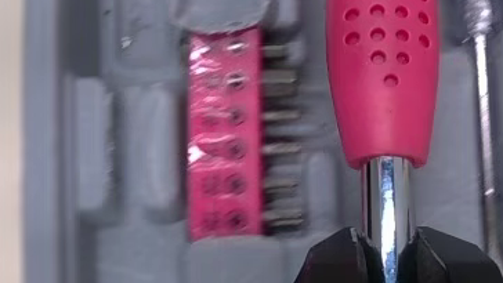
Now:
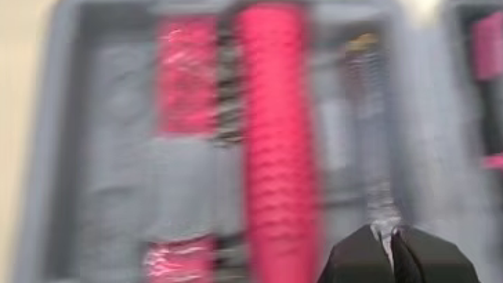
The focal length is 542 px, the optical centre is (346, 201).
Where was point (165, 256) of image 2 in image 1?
[205, 52]
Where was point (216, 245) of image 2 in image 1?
[266, 38]
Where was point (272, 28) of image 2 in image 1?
out of view
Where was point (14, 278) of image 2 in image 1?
[29, 75]
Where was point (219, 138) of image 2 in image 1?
out of view
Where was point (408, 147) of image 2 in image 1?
out of view
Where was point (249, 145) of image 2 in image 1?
out of view
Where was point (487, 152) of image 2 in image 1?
out of view
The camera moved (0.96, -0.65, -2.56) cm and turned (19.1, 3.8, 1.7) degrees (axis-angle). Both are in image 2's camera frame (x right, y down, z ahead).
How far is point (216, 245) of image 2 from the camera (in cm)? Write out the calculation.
Match in image 1: (266, 38)
Lens distortion: small
Without the rotation = (266, 38) rotated by (-19.1, -3.8, -1.7) degrees = (231, 225)
Parallax in y = 225 - 245 = -20 px
Pixels from centre = 225 - 201 = 24 px
Depth = (focal length * move down - pixels from centre * move ahead) / parallax = (542 * (-0.65) - 24 * (-2.56)) / (-20) = (-352.3 - (-61.44)) / (-20) = -290.86 / (-20) = 14.5 cm
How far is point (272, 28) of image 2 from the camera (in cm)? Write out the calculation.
Match in image 1: out of view, so can't triangulate
Depth by eye ~ 17.6 cm
